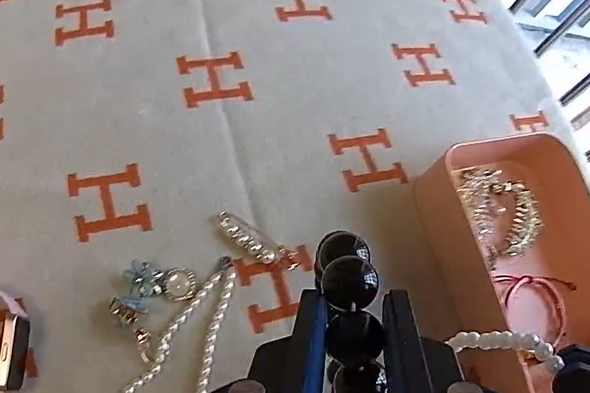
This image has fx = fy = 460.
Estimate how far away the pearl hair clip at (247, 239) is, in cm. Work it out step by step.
True span ≈ 4.8 cm
Edges: (215, 219), (283, 262)
Span in pixels = √((283 - 215)² + (262 - 219)²) = 80 px
Depth = focal length · true span / span in pixels = 460 · 4.8 / 80 = 27.6 cm
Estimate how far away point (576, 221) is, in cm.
33.2
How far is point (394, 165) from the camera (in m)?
0.323
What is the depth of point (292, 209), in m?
0.284
